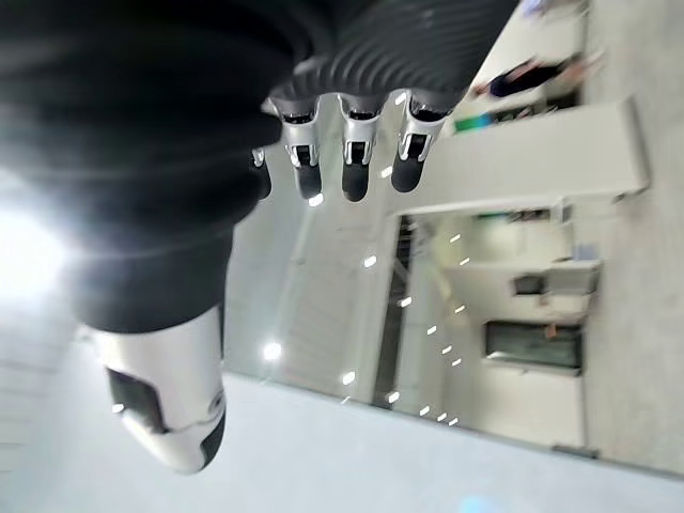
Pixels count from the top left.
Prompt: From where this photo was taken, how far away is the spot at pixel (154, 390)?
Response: 6.8cm.

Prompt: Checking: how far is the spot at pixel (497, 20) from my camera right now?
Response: 6.8cm.

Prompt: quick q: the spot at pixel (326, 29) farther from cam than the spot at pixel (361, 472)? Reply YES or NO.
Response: NO.

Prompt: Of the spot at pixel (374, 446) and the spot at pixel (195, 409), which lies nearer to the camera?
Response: The spot at pixel (195, 409).

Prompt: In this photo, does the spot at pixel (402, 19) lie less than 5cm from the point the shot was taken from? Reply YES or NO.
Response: NO.

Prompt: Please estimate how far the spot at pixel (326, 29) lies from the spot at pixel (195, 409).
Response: 8.3cm.

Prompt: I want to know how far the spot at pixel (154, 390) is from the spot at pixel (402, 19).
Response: 8.7cm.

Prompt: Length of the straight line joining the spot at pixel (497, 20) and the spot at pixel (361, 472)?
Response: 74.0cm.

